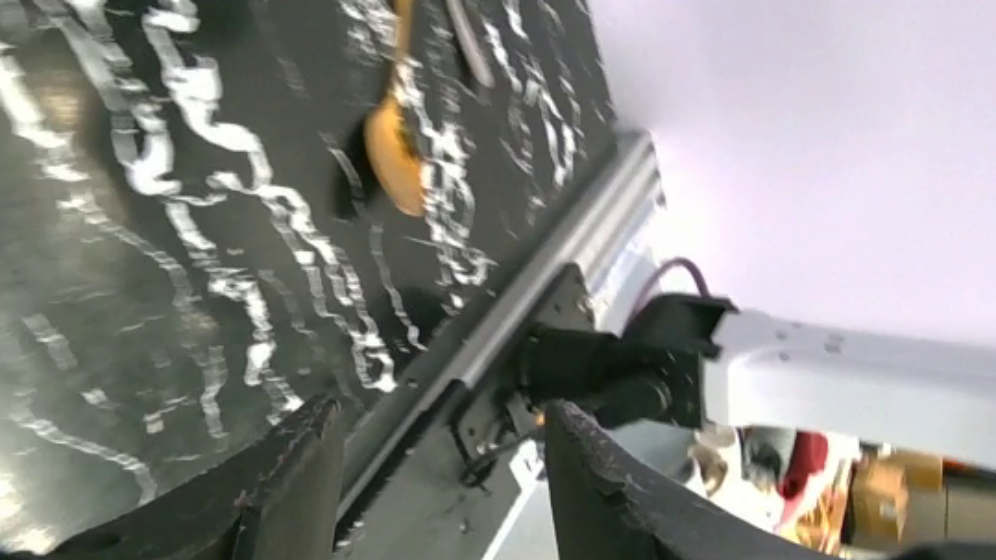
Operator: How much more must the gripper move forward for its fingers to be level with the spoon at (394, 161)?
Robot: 25.6 cm.
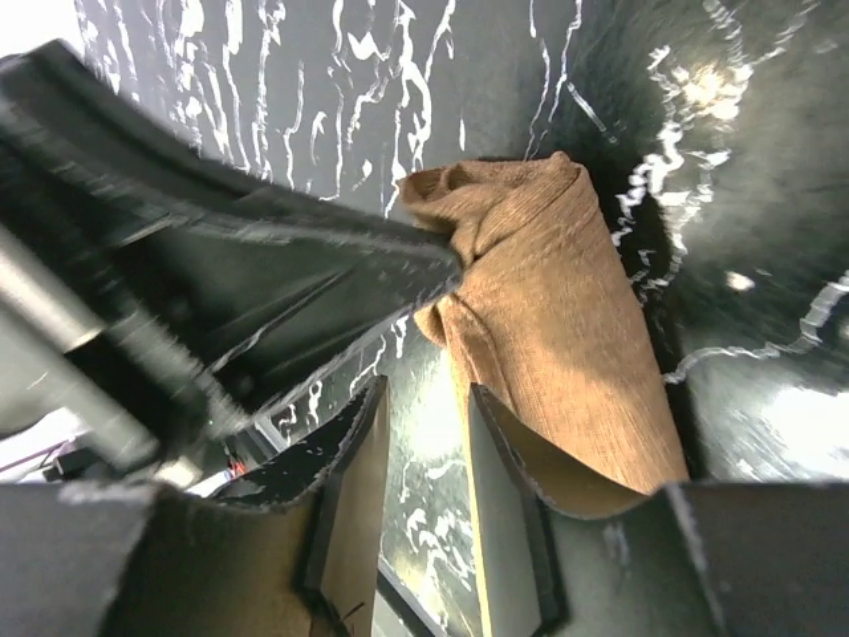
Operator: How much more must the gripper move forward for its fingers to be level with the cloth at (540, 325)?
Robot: 2.1 cm.
